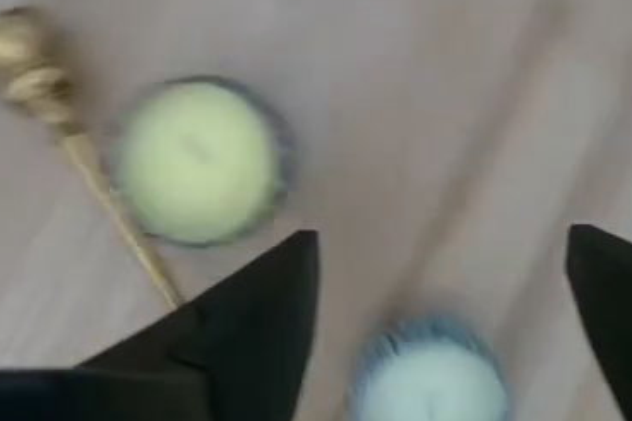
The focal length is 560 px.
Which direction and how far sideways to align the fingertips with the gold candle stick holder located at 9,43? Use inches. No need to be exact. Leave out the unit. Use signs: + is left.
6
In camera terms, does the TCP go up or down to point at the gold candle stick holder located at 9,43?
up
